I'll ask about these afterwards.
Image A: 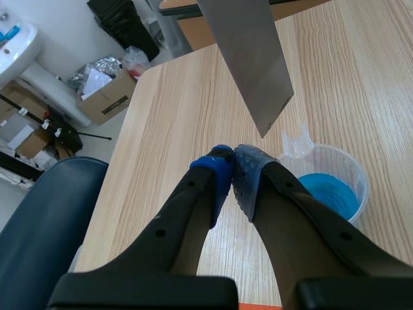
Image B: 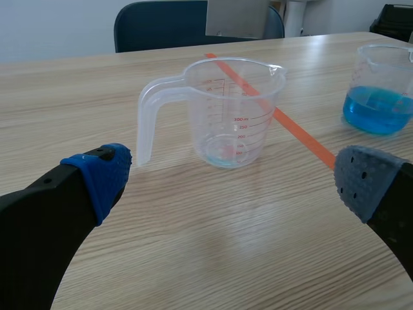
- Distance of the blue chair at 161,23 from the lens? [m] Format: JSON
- {"answer_m": 0.611}
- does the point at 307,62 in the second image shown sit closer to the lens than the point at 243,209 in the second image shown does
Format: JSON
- {"answer": false}
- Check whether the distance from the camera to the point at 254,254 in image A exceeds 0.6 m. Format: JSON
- {"answer": false}
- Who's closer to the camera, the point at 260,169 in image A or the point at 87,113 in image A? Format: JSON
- {"answer": "point at 260,169 in image A"}
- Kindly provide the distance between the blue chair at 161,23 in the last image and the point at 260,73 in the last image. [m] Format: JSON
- {"answer_m": 0.466}
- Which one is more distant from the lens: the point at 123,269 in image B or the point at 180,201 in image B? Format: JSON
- {"answer": "point at 180,201 in image B"}
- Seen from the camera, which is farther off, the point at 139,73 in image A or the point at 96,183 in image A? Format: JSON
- {"answer": "point at 139,73 in image A"}
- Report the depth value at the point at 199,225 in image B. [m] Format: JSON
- {"answer_m": 0.211}
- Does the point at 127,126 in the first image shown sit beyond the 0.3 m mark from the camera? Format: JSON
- {"answer": true}
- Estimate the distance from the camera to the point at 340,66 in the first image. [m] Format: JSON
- {"answer_m": 0.400}
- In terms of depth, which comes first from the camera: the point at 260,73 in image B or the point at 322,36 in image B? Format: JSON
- {"answer": "point at 260,73 in image B"}
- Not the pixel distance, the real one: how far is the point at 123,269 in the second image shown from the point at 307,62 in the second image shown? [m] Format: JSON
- {"answer_m": 0.524}
